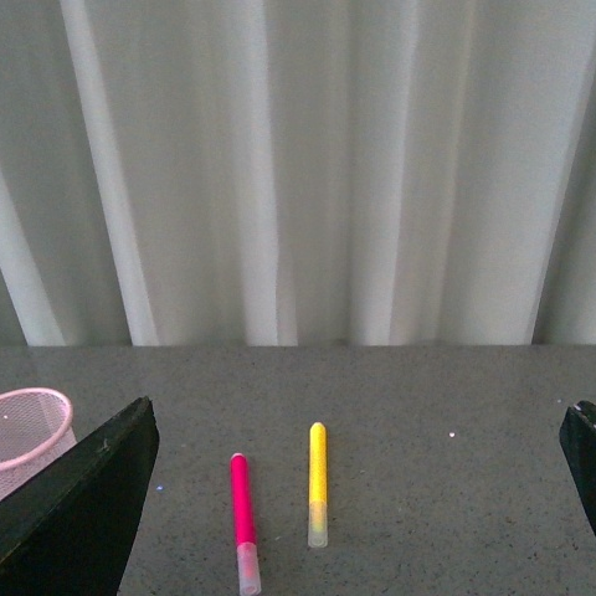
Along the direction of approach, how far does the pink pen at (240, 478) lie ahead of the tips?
22.3 centimetres

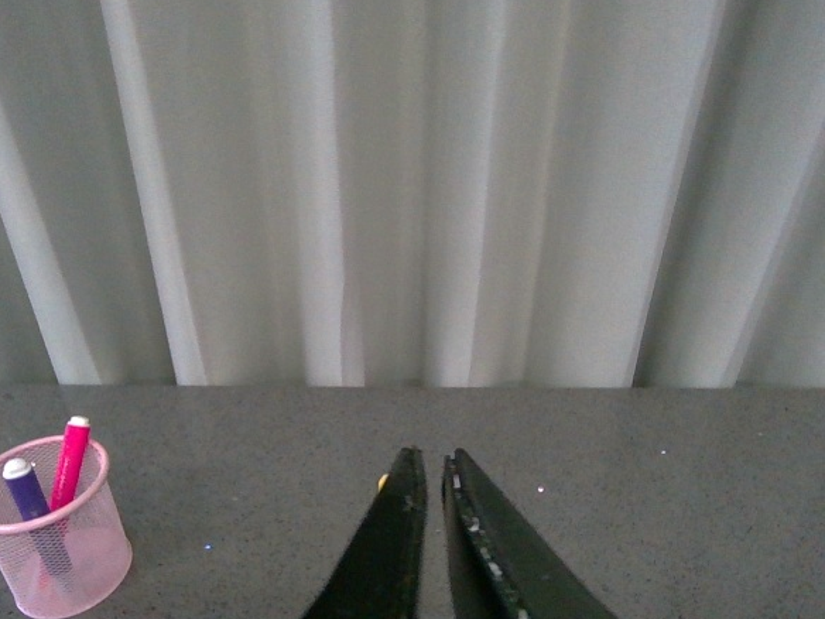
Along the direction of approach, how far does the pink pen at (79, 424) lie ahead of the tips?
23.1 centimetres

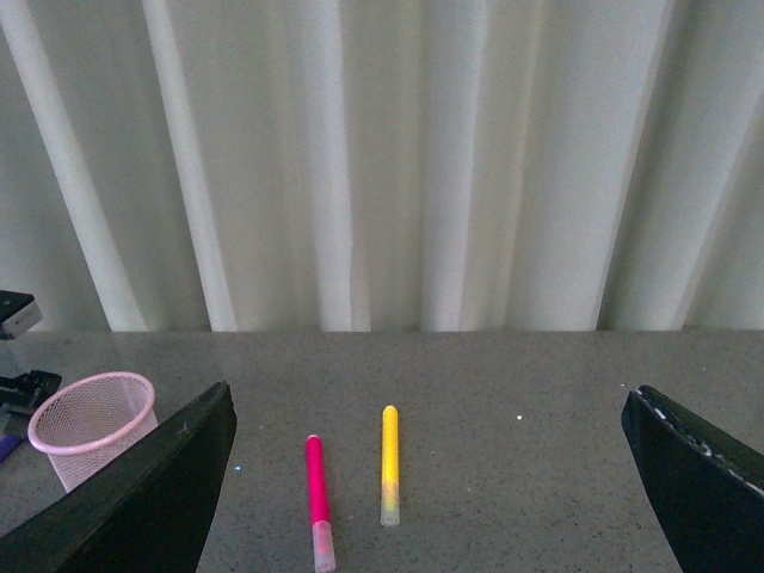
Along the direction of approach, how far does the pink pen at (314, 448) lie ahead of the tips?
23.8 centimetres

